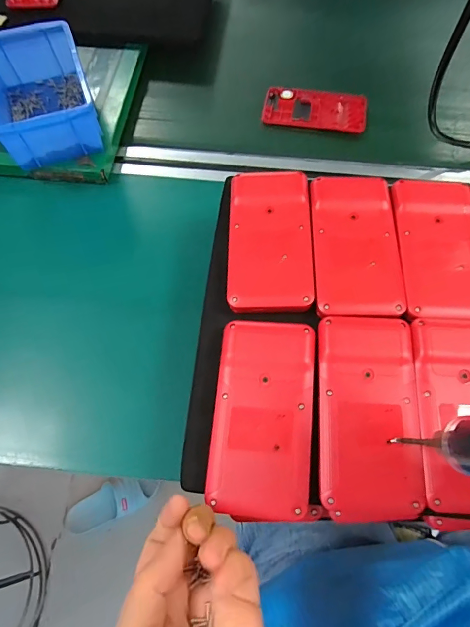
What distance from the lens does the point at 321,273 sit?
0.897ft

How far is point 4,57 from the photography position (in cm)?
43.8

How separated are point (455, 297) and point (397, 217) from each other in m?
0.07

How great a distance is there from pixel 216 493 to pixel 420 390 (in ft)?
0.47

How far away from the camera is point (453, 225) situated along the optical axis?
0.933ft

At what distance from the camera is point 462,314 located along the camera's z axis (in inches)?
10.06

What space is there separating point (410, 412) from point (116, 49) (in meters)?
0.54

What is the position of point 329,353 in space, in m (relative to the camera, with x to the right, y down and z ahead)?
(0.063, 0.027, 0.249)

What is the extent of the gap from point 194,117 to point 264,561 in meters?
0.53

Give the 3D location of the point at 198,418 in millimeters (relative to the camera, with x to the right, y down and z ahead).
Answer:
(-24, 72, 264)

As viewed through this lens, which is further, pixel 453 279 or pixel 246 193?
pixel 246 193

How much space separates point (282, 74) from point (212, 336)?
700mm

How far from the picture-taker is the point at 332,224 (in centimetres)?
28.9

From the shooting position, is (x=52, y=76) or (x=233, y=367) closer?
(x=233, y=367)

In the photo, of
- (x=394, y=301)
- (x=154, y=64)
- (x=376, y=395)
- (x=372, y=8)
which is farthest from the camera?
(x=372, y=8)

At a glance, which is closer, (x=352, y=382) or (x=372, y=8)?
(x=352, y=382)

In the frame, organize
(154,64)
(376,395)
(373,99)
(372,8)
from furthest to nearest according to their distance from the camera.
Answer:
(373,99), (372,8), (154,64), (376,395)

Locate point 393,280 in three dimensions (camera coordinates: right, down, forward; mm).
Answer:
(113, -23, 268)

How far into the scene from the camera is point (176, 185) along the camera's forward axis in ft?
1.44

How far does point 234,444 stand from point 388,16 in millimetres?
771

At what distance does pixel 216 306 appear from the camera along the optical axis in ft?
0.94

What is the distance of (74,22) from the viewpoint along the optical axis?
0.51m

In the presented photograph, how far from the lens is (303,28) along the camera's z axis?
71.8cm
